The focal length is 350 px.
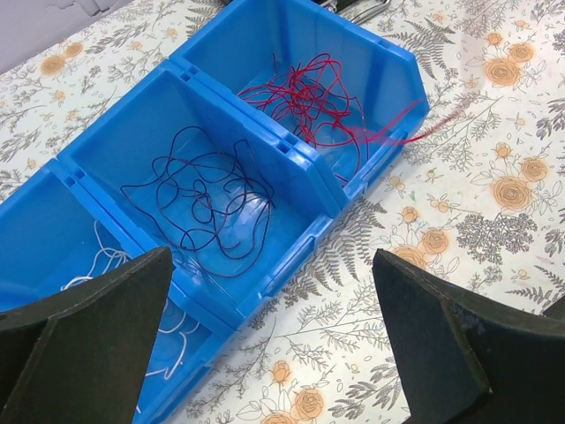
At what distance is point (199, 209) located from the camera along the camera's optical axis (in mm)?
416

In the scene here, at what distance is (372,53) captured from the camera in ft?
1.151

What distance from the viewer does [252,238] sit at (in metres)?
0.398

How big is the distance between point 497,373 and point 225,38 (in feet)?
1.351

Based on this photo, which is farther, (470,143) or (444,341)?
(470,143)

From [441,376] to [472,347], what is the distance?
1.9 cm

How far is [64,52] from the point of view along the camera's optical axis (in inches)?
21.49

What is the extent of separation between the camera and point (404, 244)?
0.380m

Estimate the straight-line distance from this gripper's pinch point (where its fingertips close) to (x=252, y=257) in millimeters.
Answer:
244

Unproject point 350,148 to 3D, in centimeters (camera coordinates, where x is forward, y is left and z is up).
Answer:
(42.4, -9.2, 8.1)

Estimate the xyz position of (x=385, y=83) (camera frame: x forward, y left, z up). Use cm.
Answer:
(37.0, -11.8, 14.2)

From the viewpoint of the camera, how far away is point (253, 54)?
1.466ft

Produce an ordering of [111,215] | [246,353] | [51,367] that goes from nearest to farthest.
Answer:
1. [51,367]
2. [111,215]
3. [246,353]

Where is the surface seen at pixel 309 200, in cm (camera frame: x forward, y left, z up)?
(34.8, -3.4, 1.4)

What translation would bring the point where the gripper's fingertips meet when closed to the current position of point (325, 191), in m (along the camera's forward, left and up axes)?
(0.171, -0.047, 0.040)

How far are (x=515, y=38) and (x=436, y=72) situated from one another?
11.8 centimetres

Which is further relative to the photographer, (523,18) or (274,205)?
(523,18)

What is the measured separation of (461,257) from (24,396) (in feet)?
1.284

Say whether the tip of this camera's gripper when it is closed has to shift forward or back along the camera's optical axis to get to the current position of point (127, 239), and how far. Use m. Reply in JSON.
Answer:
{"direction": "forward", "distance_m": 0.146}

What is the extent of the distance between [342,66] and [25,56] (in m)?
0.508

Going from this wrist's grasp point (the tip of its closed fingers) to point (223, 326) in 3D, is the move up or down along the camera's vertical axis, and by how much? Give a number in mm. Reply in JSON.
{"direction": "down", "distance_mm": 80}

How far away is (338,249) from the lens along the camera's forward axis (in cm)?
38.7

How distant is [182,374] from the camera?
1.003 ft

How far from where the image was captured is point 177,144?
1.419 ft

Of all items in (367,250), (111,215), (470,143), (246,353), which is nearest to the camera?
(111,215)

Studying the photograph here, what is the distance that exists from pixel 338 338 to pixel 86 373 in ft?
1.002
